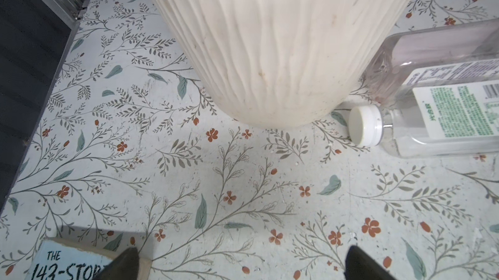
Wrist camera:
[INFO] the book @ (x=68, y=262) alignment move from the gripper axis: left 17.8 cm; down 11.6 cm
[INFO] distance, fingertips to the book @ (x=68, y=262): 22.5 cm
